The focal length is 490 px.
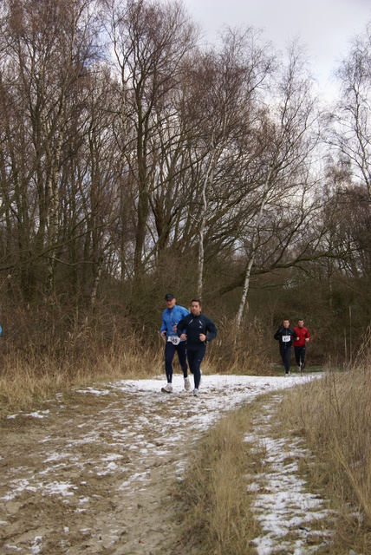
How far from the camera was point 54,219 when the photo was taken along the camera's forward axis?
1362cm

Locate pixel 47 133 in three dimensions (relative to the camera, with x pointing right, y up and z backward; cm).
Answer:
(-376, 391, -1334)

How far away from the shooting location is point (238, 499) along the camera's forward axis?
3.41 metres

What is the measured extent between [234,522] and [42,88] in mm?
12700

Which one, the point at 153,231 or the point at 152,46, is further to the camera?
the point at 153,231

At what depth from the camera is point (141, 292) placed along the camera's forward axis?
628 inches

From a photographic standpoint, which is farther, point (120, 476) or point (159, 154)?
point (159, 154)

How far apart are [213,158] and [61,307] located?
8680 mm

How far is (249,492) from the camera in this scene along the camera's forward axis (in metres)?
3.60

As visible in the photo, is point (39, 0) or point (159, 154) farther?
point (159, 154)

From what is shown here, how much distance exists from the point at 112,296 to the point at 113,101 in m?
6.81

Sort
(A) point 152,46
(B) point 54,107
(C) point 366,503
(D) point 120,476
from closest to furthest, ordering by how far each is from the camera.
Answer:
1. (C) point 366,503
2. (D) point 120,476
3. (B) point 54,107
4. (A) point 152,46

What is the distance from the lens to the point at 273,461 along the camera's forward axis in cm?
426

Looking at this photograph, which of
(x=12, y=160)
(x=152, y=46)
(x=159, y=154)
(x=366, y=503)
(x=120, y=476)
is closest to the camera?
(x=366, y=503)

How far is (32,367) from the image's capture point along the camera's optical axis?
933 centimetres

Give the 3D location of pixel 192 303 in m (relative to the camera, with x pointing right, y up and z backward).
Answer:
(0.13, -0.46, -8.55)

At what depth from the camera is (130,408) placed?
24.3 feet

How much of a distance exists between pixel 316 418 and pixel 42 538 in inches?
112

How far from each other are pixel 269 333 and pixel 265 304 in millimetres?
10618

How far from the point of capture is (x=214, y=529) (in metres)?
3.07

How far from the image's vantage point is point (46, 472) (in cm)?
462

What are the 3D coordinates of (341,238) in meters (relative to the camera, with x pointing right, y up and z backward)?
(7.30, 1.81, -23.00)

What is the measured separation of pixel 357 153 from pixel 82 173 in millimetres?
11655
